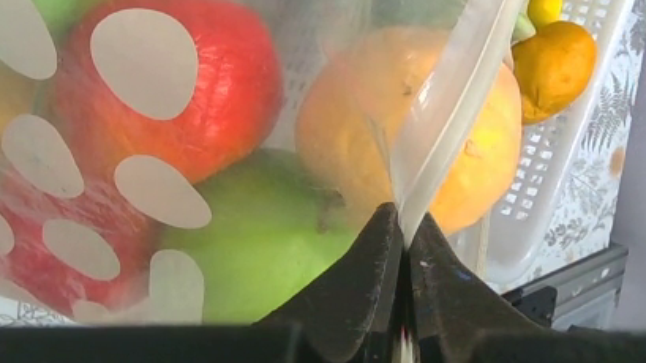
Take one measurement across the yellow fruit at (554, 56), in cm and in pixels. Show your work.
Actual size ≈ 5.9 cm
Endpoints: (549, 26), (564, 107)
Apparent size = √((564 - 549)² + (107 - 26)²) = 82 px
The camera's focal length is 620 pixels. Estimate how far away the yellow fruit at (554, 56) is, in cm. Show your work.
Depth = focal length · actual size / apparent size = 620 · 5.9 / 82 = 44.6 cm
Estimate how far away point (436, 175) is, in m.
0.13
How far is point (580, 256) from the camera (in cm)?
78.8
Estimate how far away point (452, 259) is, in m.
0.10
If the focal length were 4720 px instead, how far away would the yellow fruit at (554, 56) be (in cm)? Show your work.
Depth = focal length · actual size / apparent size = 4720 · 5.9 / 82 = 339.6 cm
